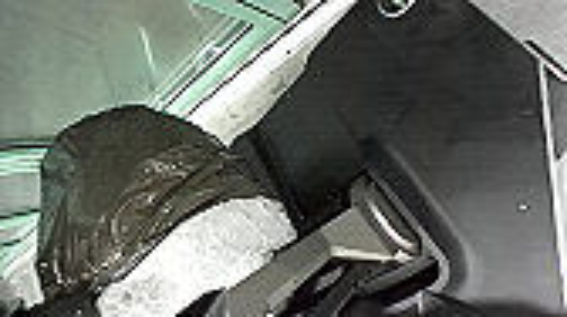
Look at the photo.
**Question:** Determine the physical width of the dark trash bag. [inches] Round it. Return JSON.
**Answer:** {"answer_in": 9}

**Question:** What's the camera's distance to the dark trash bag (inches)? Round it. Return JSON.
**Answer:** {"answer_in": 14}

